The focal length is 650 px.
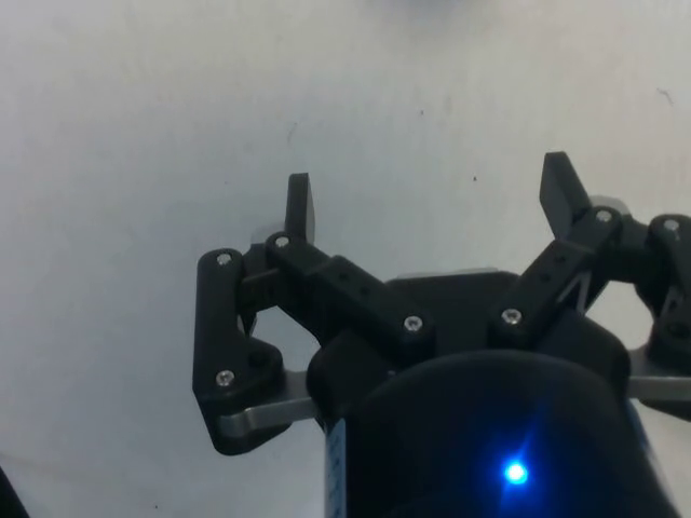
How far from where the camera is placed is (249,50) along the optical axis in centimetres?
39.0

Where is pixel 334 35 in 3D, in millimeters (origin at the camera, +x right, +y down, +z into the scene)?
(-8, -138, 386)

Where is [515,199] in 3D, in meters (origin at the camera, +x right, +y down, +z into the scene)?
(0.112, -0.048, 0.439)

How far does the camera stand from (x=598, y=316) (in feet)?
1.613

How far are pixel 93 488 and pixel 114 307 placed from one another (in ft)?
0.671

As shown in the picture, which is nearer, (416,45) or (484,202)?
(416,45)

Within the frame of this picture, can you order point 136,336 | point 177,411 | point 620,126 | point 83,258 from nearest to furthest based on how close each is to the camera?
point 620,126, point 83,258, point 136,336, point 177,411

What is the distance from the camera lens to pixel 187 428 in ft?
1.817

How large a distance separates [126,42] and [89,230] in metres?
0.134

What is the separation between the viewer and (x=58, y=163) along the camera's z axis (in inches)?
16.93

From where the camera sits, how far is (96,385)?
0.530 m

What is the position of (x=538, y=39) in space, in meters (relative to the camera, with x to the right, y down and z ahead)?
(0.111, -0.135, 0.387)

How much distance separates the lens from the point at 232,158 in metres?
0.426

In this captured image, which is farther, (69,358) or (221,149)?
(69,358)

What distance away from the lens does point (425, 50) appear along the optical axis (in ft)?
1.279

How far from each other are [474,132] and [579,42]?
7.7 cm

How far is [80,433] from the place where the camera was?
0.557 m

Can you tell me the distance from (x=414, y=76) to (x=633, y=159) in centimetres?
15.3

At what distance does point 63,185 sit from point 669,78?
1.274ft

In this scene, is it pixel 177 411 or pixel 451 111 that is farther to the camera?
pixel 177 411

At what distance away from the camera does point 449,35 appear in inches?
15.17

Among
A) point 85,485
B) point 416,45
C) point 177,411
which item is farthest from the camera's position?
point 85,485

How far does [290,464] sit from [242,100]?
32.3 centimetres
